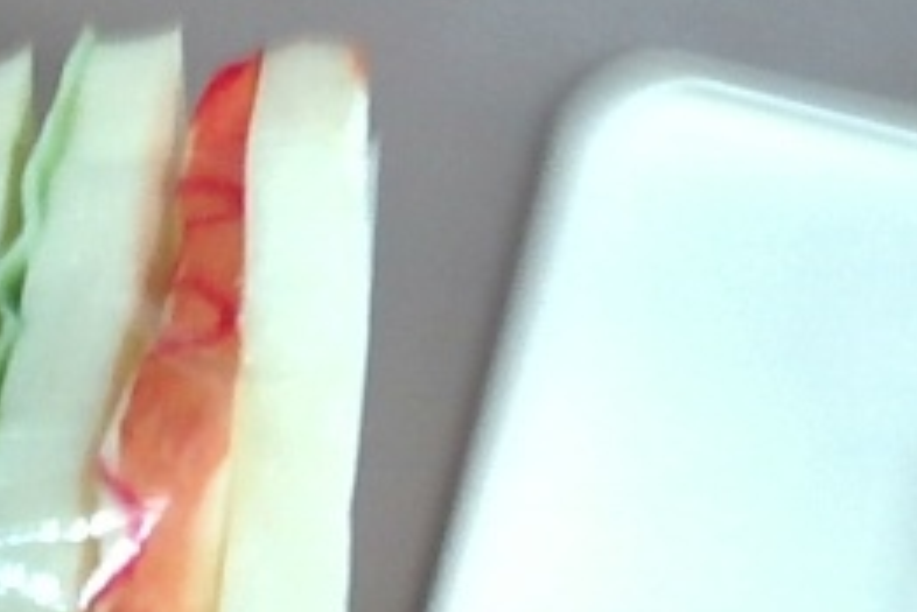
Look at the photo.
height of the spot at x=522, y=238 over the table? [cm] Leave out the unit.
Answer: 0.0
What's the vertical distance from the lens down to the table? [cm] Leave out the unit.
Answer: 42.4
